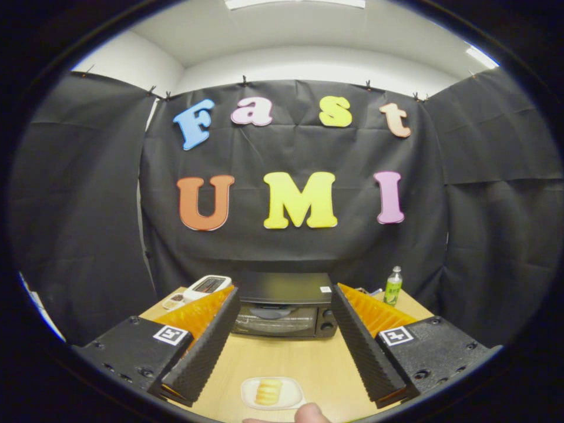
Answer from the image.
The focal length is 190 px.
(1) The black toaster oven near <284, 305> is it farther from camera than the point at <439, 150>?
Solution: No
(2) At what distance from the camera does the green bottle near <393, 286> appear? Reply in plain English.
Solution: Around 22 in.
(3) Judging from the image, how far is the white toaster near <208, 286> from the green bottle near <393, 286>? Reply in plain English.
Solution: Around 27 in.
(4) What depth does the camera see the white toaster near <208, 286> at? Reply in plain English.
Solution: I'd estimate 23 in.
